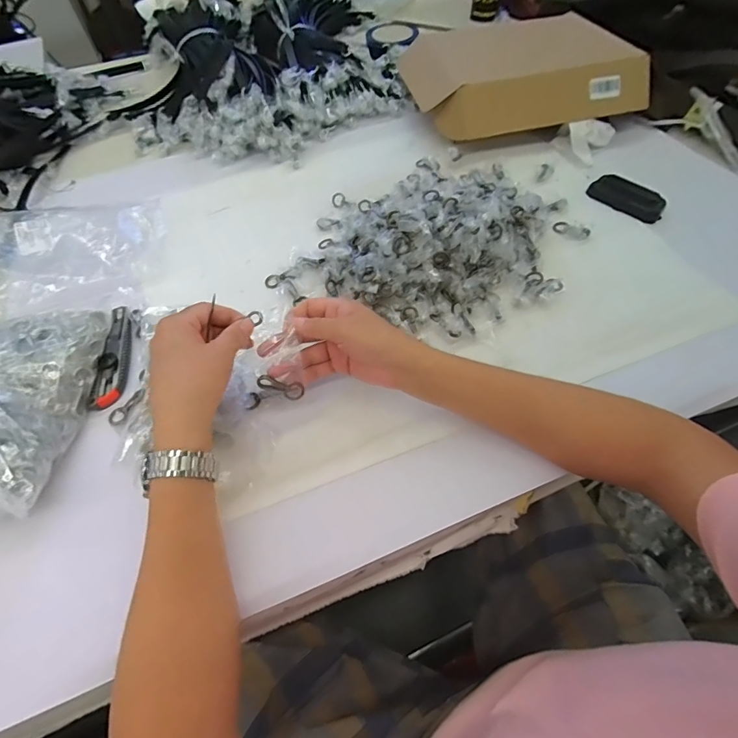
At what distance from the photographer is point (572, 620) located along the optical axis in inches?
18.85

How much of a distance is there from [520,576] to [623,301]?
491 millimetres

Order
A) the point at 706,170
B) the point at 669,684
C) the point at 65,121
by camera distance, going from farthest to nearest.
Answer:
1. the point at 65,121
2. the point at 706,170
3. the point at 669,684

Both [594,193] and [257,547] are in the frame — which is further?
[594,193]

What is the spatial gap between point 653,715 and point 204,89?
0.964 metres

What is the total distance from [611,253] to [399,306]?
40.1 centimetres

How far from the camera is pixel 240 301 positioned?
569mm

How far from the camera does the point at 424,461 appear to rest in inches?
16.99

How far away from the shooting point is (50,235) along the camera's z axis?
58.5cm

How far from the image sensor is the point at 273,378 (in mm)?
428

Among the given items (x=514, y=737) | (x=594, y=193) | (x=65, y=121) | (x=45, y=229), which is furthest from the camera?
(x=65, y=121)

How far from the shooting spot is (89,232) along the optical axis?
1.907ft

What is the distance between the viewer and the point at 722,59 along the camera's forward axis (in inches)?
27.44

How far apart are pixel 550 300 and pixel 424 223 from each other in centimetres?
18.7

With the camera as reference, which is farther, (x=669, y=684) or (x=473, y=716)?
(x=473, y=716)

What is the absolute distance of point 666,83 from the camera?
73.8cm

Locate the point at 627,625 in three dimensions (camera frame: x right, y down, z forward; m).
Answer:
(0.292, 0.291, 0.467)

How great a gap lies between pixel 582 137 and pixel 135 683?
2.913ft

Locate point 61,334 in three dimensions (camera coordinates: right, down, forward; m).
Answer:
(-0.349, -0.039, 0.468)

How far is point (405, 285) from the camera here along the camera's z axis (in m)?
0.523

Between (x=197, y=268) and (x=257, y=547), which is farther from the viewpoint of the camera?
(x=197, y=268)

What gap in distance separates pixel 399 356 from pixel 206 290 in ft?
1.135

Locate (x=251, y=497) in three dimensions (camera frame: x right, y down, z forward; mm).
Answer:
(-117, 127, 408)
